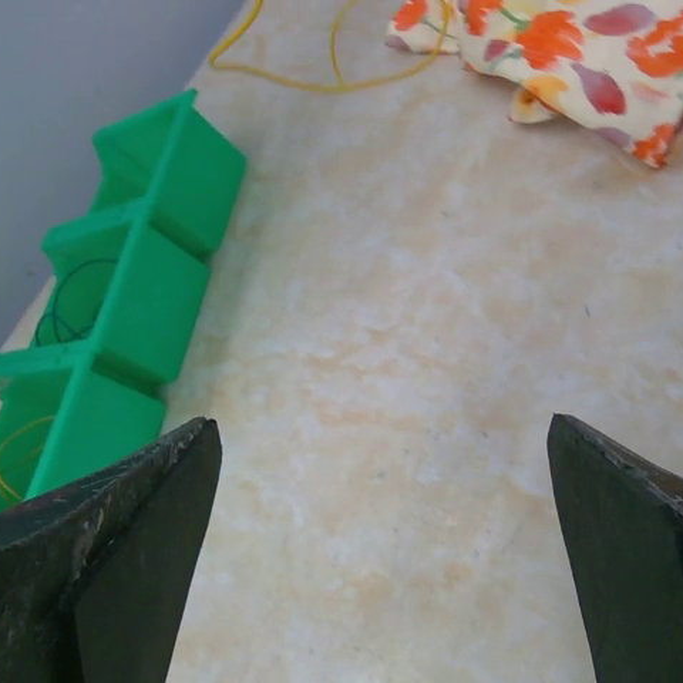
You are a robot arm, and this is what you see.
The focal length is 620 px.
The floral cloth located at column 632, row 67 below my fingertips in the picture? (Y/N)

N.

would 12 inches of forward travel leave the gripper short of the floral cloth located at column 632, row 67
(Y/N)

N.

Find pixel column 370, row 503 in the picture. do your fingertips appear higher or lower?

Higher.

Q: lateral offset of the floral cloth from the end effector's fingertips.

Right: 5.0 inches.

